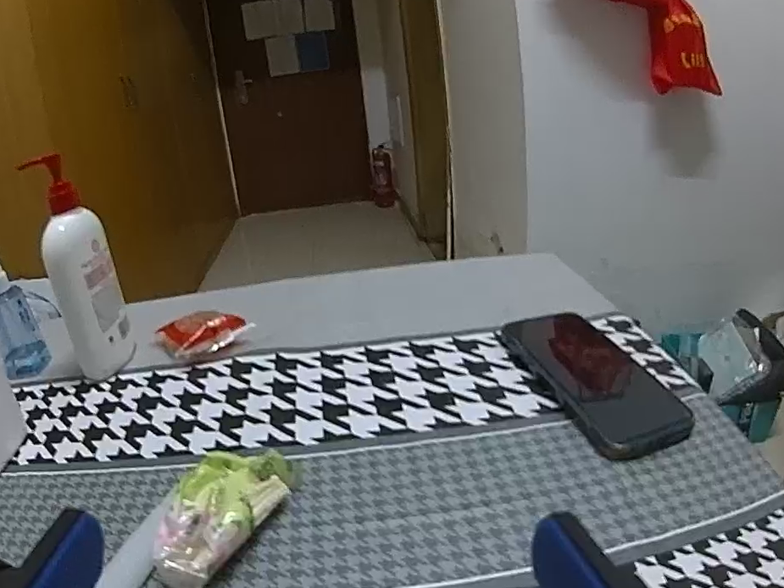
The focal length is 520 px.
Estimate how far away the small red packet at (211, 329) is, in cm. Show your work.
True size: about 7.3 cm
Endpoints: (165, 348), (241, 317)
Size in pixels = sqrt((241 - 165)^2 + (348 - 317)^2) = 82 px
Distance = focal length * true size / size in pixels = 520 * 7.3 / 82 = 46.3 cm
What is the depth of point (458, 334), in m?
0.417
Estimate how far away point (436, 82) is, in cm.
236.9
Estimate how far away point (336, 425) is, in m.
0.335
